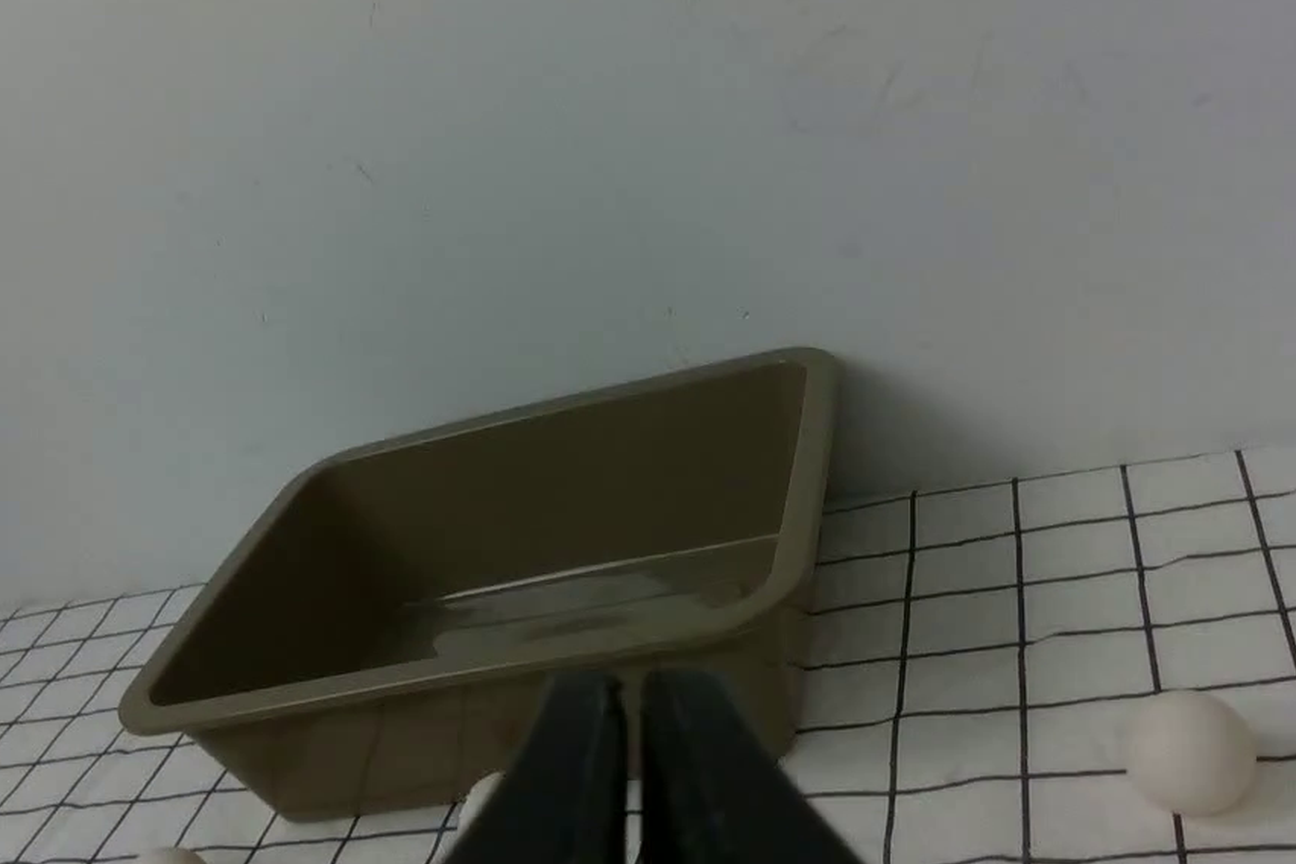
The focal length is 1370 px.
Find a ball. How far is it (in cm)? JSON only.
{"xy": [1193, 746], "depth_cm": 43.9}
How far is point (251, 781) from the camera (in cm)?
60.5
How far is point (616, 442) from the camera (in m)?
0.70
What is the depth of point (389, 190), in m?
0.70
